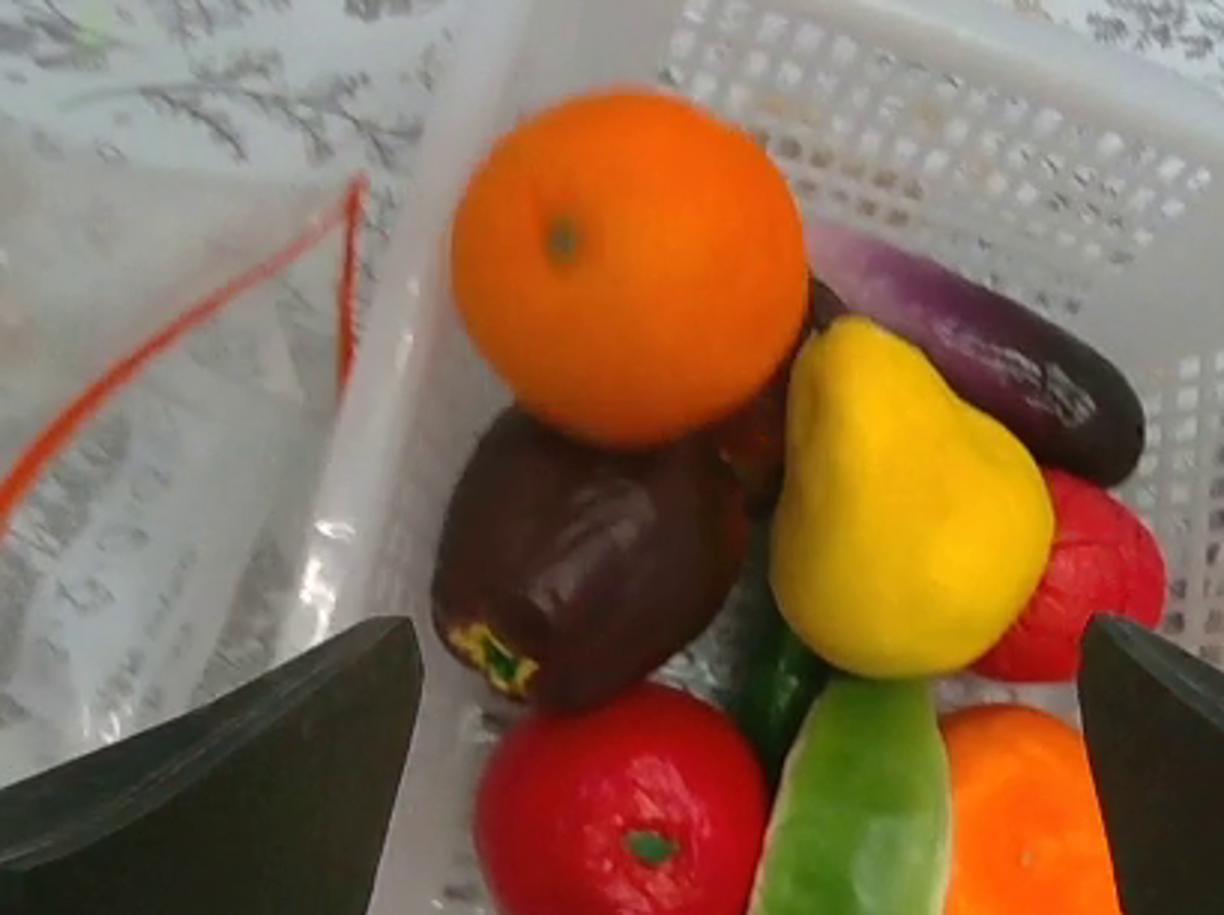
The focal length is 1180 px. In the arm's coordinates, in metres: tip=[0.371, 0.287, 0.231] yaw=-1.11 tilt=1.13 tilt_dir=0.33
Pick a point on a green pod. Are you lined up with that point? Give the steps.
Green pod: at (851, 889)
Where the gripper would land, going straight down: (590, 701)
Offset right in the picture ≈ 0.064 m
Offset up in the picture ≈ -0.043 m
Picture right, in the arm's axes = (cos(yaw), sin(yaw)) = (cos(-1.11), sin(-1.11)) = (0.445, -0.896)
Picture up, in the arm's axes = (-sin(yaw), cos(yaw)) = (0.896, 0.445)
Move = offset right × picture right + offset up × picture up = 0.064 × (0.445, -0.896) + (-0.043) × (0.896, 0.445) = (-0.010, -0.076) m
New position = tip + move = (0.371, 0.287) + (-0.010, -0.076) = (0.361, 0.211) m
Length of the move = √((-0.010)² + (-0.076)²) = 0.077 m
Lined up (within 0.02 m)? 0.077 ≥ 0.02, so no
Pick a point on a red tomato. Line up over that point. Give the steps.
Red tomato: at (617, 808)
Where the gripper would land, going straight down: (590, 701)
Offset right in the picture ≈ 0.008 m
Offset up in the picture ≈ -0.024 m
Picture right, in the arm's axes = (cos(yaw), sin(yaw)) = (cos(-1.11), sin(-1.11)) = (0.445, -0.896)
Picture up, in the arm's axes = (-sin(yaw), cos(yaw)) = (0.896, 0.445)
Move = offset right × picture right + offset up × picture up = 0.008 × (0.445, -0.896) + (-0.024) × (0.896, 0.445) = (-0.018, -0.018) m
New position = tip + move = (0.371, 0.287) + (-0.018, -0.018) = (0.353, 0.269) m
Length of the move = √((-0.018)² + (-0.018)²) = 0.025 m
Lined up before the move (within 0.02 m)? 0.025 ≥ 0.02, so no
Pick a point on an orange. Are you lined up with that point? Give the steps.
Orange: at (623, 240)
Where the gripper would land, going straight down: (590, 701)
Offset right in the picture ≈ -0.007 m (as if seen from straight overhead; perspective puts the point's pixel right of the landing spot)
Offset up in the picture ≈ 0.083 m
Picture right, in the arm's axes = (cos(yaw), sin(yaw)) = (cos(-1.11), sin(-1.11)) = (0.445, -0.896)
Picture up, in the arm's axes = (-sin(yaw), cos(yaw)) = (0.896, 0.445)
Move = offset right × picture right + offset up × picture up = -0.007 × (0.445, -0.896) + 0.083 × (0.896, 0.445) = (0.071, 0.043) m
New position = tip + move = (0.371, 0.287) + (0.071, 0.043) = (0.442, 0.330) m
Length of the move = √(0.071² + 0.043²) = 0.083 m
Lined up (within 0.02 m)? 0.083 ≥ 0.02, so no
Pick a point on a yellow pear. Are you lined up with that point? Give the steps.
Yellow pear: at (911, 545)
Where the gripper would land, going straight down: (590, 701)
Offset right in the picture ≈ 0.071 m
Offset up in the picture ≈ 0.037 m
Picture right, in the arm's axes = (cos(yaw), sin(yaw)) = (cos(-1.11), sin(-1.11)) = (0.445, -0.896)
Picture up, in the arm's axes = (-sin(yaw), cos(yaw)) = (0.896, 0.445)
Move = offset right × picture right + offset up × picture up = 0.071 × (0.445, -0.896) + 0.037 × (0.896, 0.445) = (0.065, -0.047) m
New position = tip + move = (0.371, 0.287) + (0.065, -0.047) = (0.436, 0.240) m
Length of the move = √(0.065² + (-0.047)²) = 0.080 m
Lined up (within 0.02 m)? 0.080 ≥ 0.02, so no
